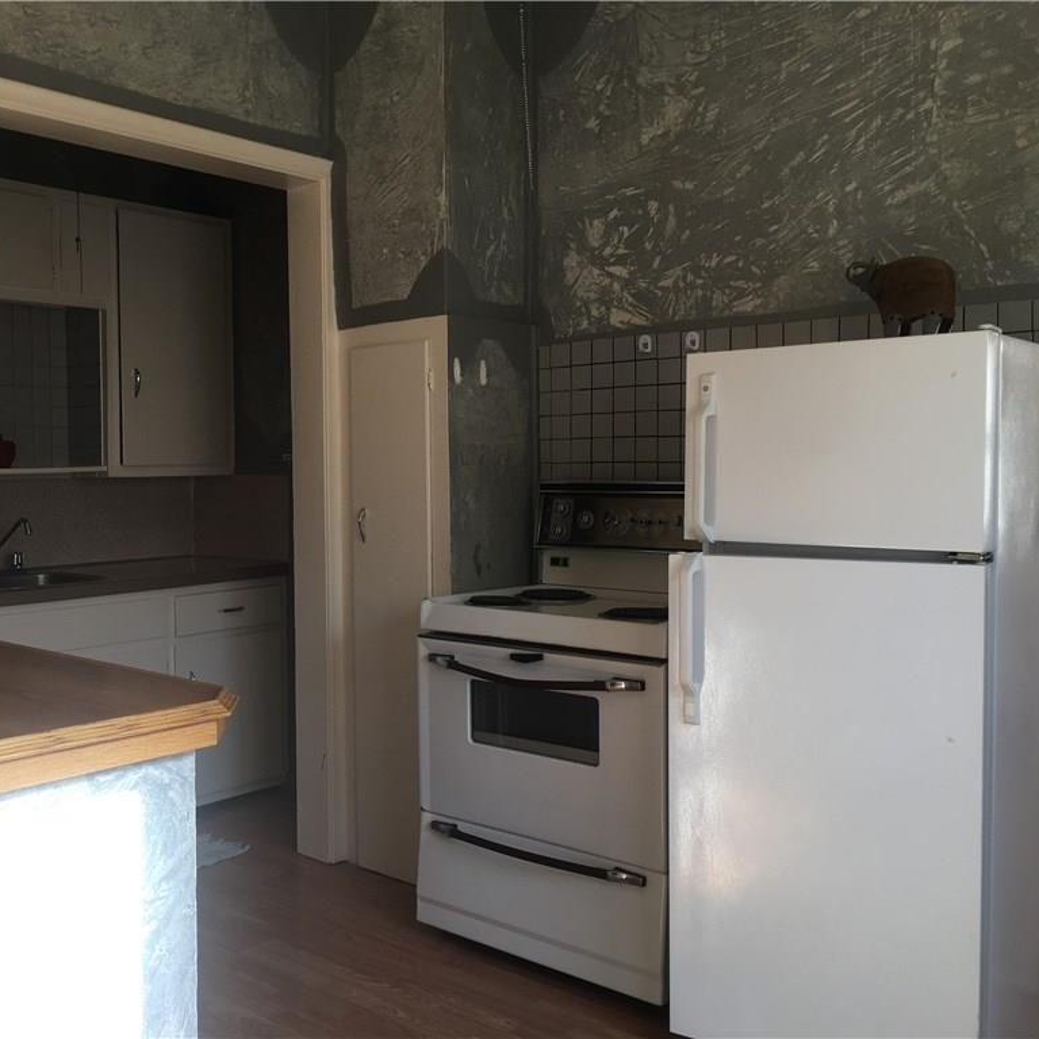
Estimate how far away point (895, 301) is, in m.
2.289
